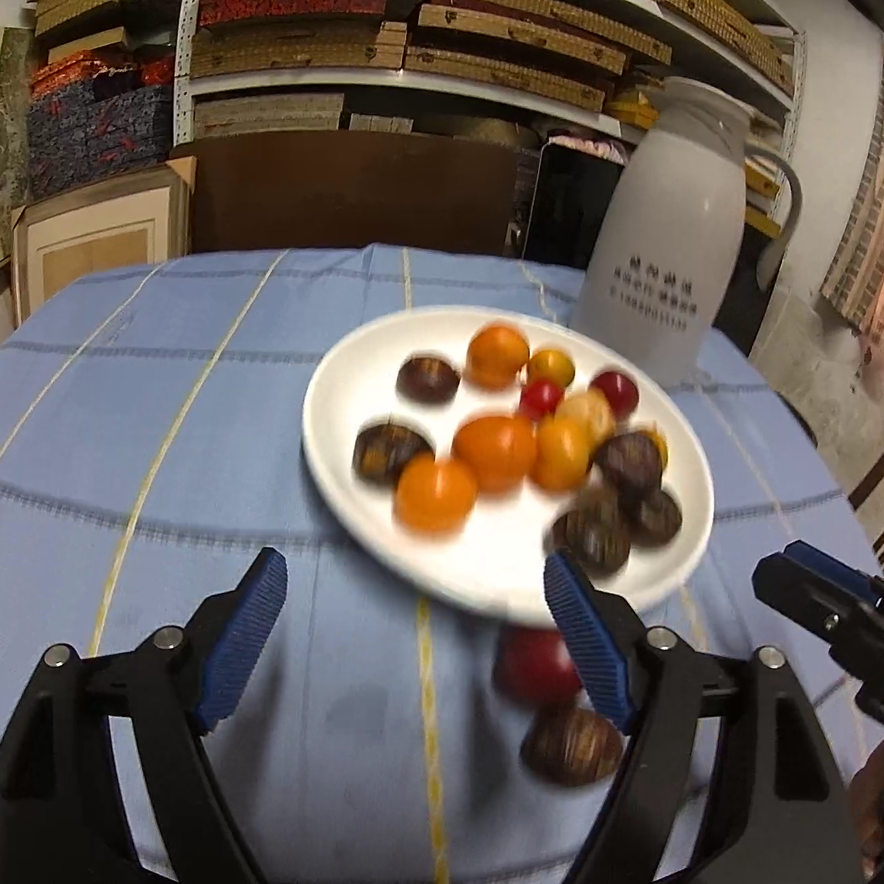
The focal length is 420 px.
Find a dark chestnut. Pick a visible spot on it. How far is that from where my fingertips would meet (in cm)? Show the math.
Where the fingertips would meet: at (413, 556), depth: about 13.1 cm
Dark chestnut: at (429, 379), depth: about 26.6 cm
Ahead = object depth - fingertip depth = 26.6 - 13.1 = 13.5 cm
Right of the fingertips: about 1.0 cm
Down from the fingertips: about -7.9 cm
Straight-line distance = sqrt(ahead^2 + right^2 + down^2) = sqrt(13.5^2 + 1.0^2 + (-7.9)^2) = 15.7 cm
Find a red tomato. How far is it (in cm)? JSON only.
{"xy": [618, 388], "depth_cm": 26.7}
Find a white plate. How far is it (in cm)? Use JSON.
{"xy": [486, 569], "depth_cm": 19.2}
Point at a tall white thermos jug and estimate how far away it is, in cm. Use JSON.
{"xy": [664, 259], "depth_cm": 27.6}
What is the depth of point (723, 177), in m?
0.217
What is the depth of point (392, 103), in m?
0.808
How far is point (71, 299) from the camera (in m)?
0.364
